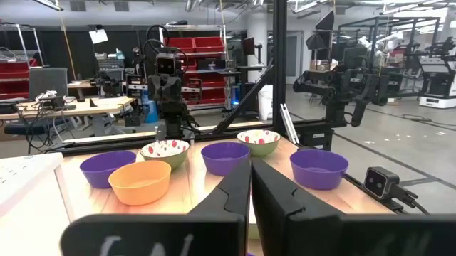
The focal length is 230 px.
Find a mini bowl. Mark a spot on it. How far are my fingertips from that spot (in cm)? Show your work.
Where the fingertips would meet: at (251, 170), depth ≈ 11.0 cm
Mini bowl: at (258, 135), depth ≈ 70.0 cm
Ahead = object depth - fingertip depth = 70.0 - 11.0 = 59.0 cm
Right of the fingertips ≈ 7.8 cm
Down from the fingertips ≈ -0.4 cm
Total distance = √(ahead² + right² + down²) = √(59.0² + 7.8² + (-0.4)²) = 59.5 cm
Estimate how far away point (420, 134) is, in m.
3.293
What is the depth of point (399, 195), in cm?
40.2
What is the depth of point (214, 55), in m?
4.516
